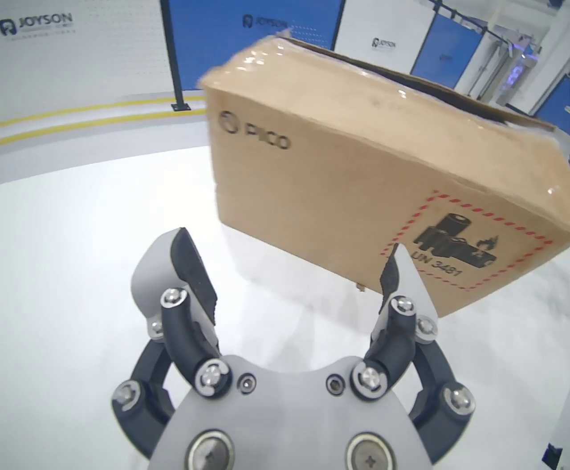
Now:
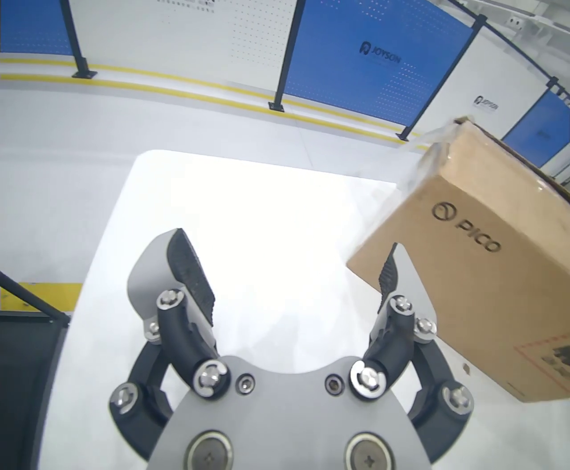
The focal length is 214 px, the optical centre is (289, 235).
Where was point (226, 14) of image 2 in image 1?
[89, 28]
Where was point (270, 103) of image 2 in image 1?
[174, 105]
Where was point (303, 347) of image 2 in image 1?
hidden
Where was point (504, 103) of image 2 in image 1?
[401, 38]
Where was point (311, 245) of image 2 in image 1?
[174, 223]
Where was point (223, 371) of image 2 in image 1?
on the gripper
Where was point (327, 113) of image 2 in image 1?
hidden
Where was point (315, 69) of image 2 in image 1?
[206, 57]
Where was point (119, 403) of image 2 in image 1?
on the gripper
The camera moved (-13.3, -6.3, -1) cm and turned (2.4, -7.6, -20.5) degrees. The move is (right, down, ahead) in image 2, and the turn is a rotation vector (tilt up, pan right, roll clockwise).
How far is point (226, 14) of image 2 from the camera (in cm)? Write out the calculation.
Same point in image 1: (89, 28)
Lens distortion: too large to triangulate
Depth ≈ 133.0 cm
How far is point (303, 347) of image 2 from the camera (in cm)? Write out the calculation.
Same point in image 1: hidden, so can't triangulate
Depth ≈ 21.9 cm
